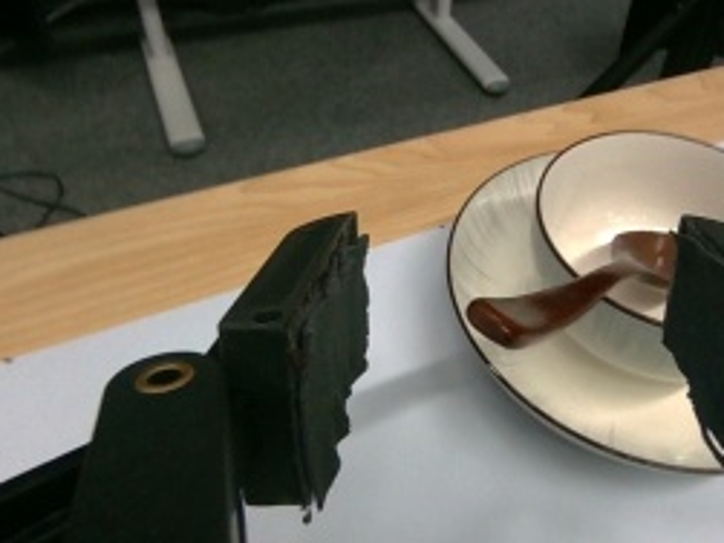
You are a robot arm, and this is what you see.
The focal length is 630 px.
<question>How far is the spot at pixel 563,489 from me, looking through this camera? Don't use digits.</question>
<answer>Twenty-three centimetres</answer>
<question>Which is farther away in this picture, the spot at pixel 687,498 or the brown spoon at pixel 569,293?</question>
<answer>The spot at pixel 687,498</answer>
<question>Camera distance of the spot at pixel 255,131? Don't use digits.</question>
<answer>One hundred forty-three centimetres</answer>
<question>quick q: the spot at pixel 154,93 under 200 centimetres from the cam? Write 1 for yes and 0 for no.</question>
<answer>1</answer>
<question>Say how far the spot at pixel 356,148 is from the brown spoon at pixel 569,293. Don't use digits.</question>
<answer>One hundred twenty-four centimetres</answer>
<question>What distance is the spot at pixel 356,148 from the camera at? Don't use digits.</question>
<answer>One hundred thirty-nine centimetres</answer>
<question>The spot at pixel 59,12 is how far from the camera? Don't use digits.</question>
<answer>One hundred seventy-three centimetres</answer>
